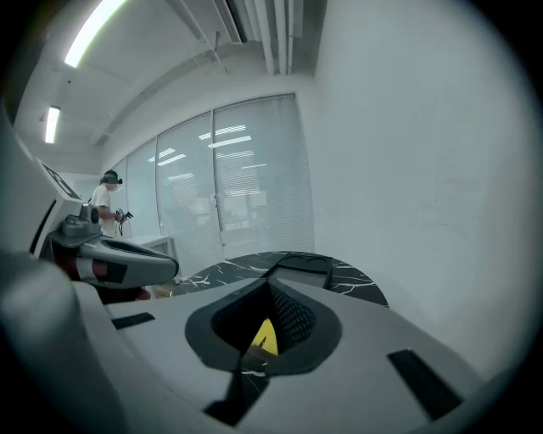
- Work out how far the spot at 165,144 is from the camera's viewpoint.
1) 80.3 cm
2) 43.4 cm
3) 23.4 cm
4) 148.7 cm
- 4)
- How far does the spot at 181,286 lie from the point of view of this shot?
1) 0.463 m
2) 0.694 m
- 1)
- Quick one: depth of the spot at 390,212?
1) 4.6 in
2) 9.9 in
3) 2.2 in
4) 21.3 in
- 4)
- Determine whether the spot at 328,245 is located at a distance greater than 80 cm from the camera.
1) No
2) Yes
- 2)
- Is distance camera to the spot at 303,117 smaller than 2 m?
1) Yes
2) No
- 1)
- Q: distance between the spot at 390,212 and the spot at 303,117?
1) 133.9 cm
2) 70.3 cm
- 1)
